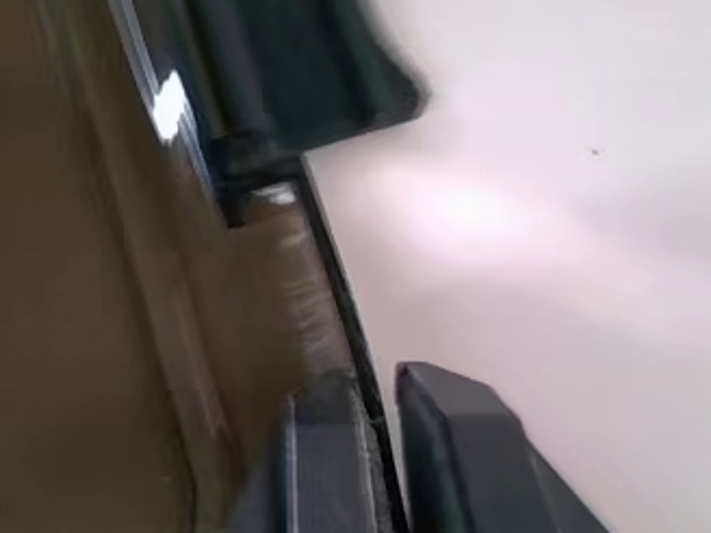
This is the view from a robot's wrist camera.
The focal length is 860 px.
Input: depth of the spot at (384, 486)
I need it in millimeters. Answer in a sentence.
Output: From where the picture was taken, the spot at (384, 486) is about 71 mm away.
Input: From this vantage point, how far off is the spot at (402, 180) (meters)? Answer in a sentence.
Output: Measured from the camera, the spot at (402, 180) is 0.125 m away.
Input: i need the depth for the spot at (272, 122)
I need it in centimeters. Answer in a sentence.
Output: The spot at (272, 122) has a depth from the camera of 9.9 cm.
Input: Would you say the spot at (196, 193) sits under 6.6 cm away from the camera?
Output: Nope.
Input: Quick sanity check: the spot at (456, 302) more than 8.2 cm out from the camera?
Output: Yep.
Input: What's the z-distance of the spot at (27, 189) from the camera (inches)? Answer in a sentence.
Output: Seen from the camera, the spot at (27, 189) lies at a depth of 3.9 in.
